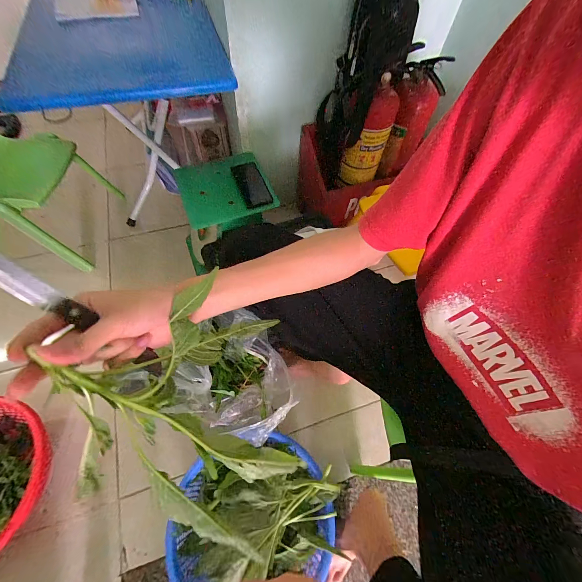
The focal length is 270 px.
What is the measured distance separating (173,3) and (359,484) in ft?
4.853

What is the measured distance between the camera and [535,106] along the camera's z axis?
18.9 cm

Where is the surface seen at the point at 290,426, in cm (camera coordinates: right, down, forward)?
(-0.3, 36.5, 73.7)

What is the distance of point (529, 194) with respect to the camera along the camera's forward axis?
223mm

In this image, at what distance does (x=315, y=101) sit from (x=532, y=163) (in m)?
0.994

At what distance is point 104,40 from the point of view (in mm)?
782

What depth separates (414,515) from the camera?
66.5 cm

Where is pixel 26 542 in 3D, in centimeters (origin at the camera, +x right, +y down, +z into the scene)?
(-60.3, 57.5, 62.7)

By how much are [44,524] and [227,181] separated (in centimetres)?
94.9

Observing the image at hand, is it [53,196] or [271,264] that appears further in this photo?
[53,196]

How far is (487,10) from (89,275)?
1492mm

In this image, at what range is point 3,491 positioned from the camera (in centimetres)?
60.2

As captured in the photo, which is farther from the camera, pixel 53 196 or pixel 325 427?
pixel 53 196

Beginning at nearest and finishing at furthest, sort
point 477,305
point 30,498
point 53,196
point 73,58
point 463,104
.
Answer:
point 463,104 < point 477,305 < point 30,498 < point 73,58 < point 53,196

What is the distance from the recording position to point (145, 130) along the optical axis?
99.9cm

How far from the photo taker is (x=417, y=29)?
0.712m

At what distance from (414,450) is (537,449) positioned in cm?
16.8

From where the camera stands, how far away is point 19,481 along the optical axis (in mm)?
617

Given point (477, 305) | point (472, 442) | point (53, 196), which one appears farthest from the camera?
point (53, 196)

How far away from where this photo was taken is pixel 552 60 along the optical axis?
0.174m

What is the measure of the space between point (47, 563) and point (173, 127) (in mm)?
1363

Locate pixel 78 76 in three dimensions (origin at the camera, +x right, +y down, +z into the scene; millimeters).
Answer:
(-650, -654, 837)

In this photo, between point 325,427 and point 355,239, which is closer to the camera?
point 355,239
